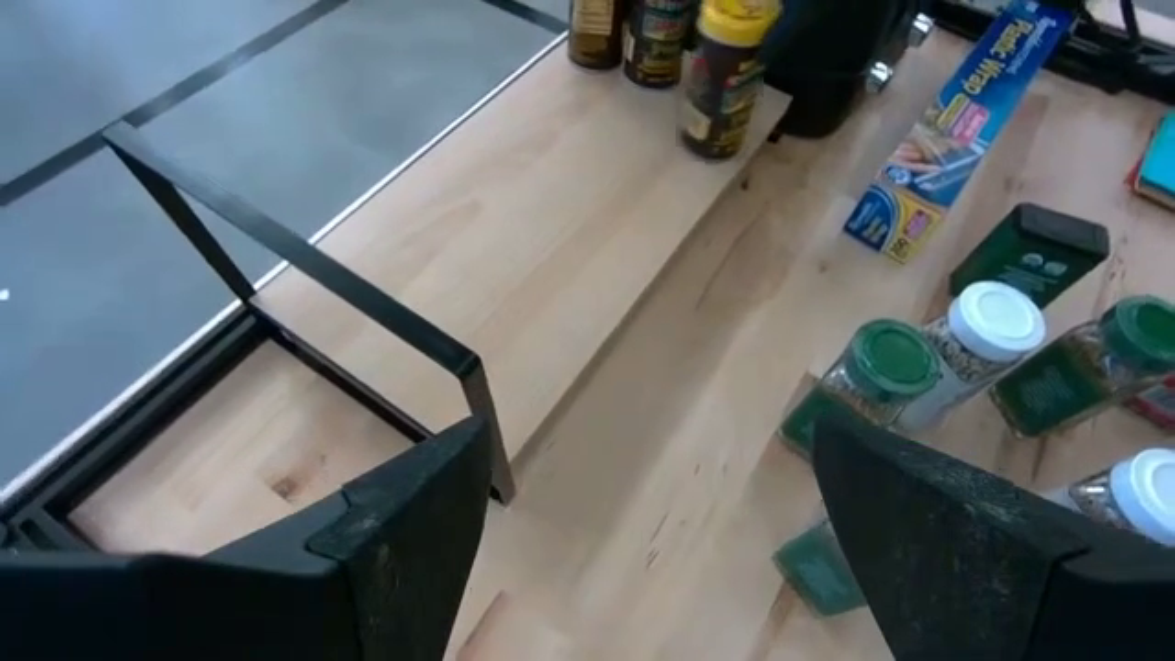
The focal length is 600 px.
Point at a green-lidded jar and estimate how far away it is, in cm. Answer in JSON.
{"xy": [1111, 357], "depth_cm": 32.7}
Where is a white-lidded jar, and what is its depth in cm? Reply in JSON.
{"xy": [988, 331], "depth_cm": 31.2}
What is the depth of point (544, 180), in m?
0.436
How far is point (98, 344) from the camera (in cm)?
130.7
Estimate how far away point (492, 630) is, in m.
0.323
